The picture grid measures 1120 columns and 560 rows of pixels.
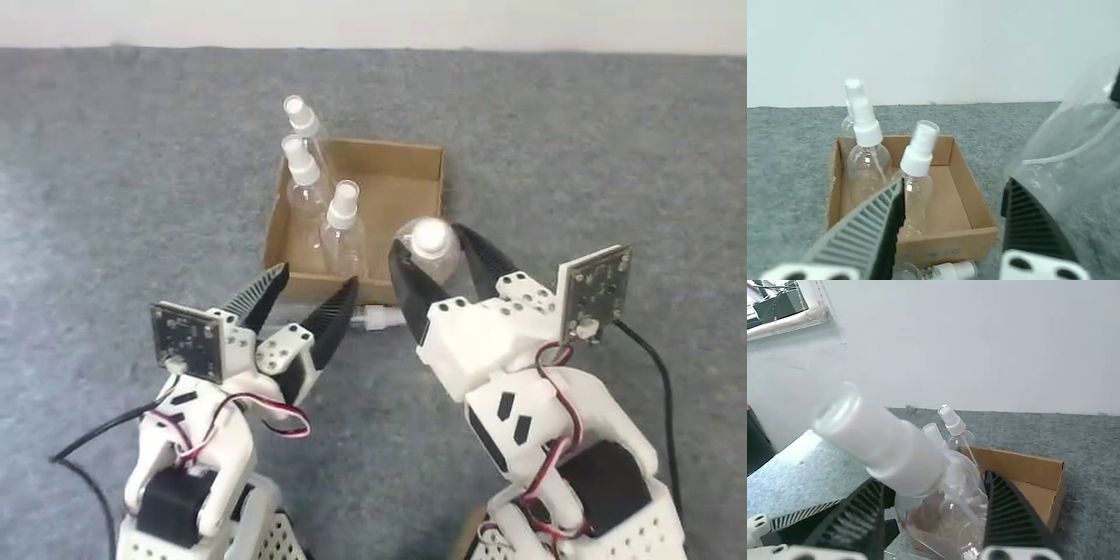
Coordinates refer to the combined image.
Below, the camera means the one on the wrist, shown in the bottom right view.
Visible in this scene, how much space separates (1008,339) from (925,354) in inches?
7.06

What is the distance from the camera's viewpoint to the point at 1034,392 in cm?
49.0

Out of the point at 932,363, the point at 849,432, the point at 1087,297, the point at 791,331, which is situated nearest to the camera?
the point at 849,432

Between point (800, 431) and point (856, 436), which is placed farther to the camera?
point (800, 431)

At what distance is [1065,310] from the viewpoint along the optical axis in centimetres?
39.0

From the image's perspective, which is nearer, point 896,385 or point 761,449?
point 896,385

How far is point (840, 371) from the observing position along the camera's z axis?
714 mm

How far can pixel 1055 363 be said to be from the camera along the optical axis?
442 millimetres

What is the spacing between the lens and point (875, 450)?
0.086 metres

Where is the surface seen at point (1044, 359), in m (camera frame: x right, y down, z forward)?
(0.179, -0.103, 0.446)

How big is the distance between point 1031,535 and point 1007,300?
16.37 inches

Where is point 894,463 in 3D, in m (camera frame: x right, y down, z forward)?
(-0.016, 0.015, 0.092)

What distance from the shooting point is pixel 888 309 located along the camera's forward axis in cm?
53.9

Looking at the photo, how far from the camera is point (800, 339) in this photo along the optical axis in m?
0.716

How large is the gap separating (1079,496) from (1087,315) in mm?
255

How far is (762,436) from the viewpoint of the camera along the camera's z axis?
1132 mm
